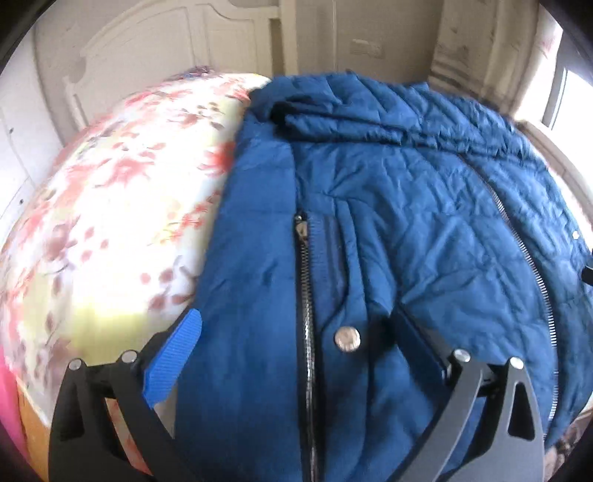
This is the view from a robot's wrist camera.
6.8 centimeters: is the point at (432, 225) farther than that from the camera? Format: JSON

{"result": true}

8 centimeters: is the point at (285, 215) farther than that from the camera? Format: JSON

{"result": true}

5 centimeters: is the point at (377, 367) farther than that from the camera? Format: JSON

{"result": true}

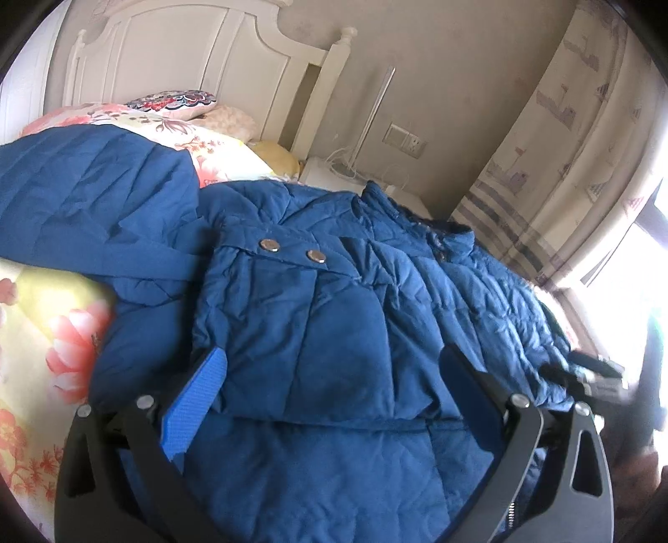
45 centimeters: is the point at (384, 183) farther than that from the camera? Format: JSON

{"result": true}

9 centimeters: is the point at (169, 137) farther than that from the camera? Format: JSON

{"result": true}

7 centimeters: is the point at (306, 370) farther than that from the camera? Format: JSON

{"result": true}

